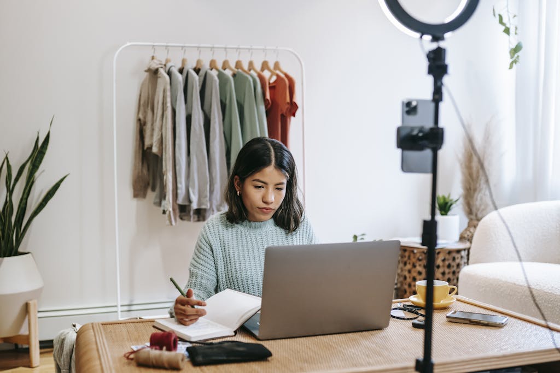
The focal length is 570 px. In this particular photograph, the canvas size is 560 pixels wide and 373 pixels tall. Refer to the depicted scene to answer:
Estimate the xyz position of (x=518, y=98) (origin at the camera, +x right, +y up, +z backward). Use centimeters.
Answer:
(165, 61, -393)

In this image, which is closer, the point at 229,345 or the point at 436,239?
the point at 436,239

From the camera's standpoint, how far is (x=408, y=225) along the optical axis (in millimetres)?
3906

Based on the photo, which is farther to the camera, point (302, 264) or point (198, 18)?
point (198, 18)

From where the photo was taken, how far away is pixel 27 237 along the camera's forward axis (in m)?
3.09

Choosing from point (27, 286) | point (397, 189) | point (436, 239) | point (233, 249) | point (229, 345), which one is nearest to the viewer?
point (436, 239)

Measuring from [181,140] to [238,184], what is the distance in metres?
1.21

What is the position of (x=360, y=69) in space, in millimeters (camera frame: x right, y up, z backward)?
(531, 773, -3738)

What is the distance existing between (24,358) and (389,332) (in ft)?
7.22

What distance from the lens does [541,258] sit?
2943 millimetres

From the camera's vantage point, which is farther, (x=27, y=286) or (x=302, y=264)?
(x=27, y=286)

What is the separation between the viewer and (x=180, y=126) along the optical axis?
2996 millimetres

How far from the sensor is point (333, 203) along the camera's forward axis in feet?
12.2

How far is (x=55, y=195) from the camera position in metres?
3.13

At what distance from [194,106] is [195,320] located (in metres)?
1.80

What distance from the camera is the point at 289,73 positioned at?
3572 millimetres

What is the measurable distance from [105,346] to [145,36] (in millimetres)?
2336

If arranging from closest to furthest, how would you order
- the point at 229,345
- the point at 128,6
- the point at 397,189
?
the point at 229,345 → the point at 128,6 → the point at 397,189

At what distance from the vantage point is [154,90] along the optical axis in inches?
126

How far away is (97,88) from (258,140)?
168cm

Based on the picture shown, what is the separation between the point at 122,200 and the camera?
325 cm

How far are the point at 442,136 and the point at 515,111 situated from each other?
337cm

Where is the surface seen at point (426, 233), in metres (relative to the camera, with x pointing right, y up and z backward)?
(0.24, -0.08, -0.91)
